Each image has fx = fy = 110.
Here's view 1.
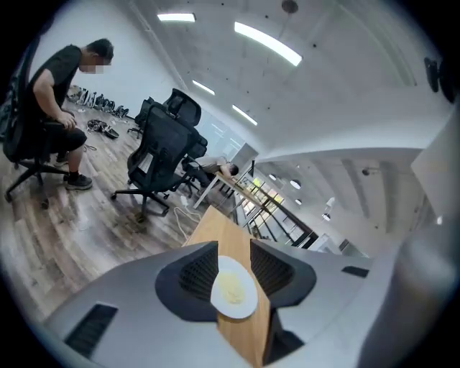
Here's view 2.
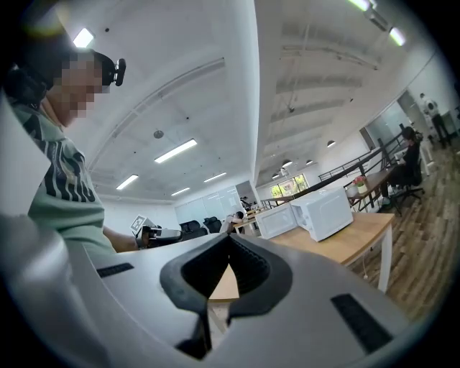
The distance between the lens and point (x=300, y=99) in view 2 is 2.9 meters.
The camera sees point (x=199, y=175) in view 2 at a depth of 6.5 meters.
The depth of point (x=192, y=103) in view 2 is 2.2 meters.
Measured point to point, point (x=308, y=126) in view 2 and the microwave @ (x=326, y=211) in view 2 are 6.3 meters apart.
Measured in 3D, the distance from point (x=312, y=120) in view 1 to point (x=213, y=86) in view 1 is 4.7 meters.
